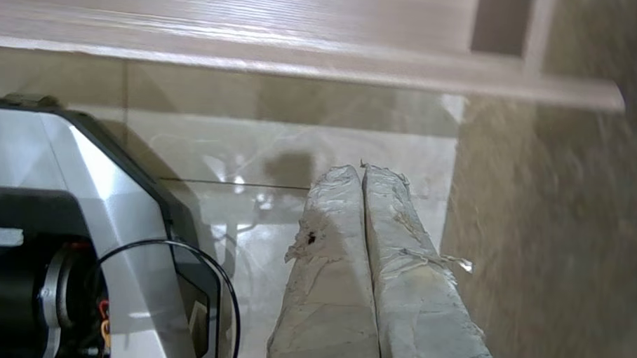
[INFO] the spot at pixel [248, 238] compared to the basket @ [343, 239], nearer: No basket visible
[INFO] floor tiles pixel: [572, 269]
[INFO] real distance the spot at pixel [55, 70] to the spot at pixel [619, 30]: 74.8cm
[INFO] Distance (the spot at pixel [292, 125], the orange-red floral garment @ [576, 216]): Not in frame
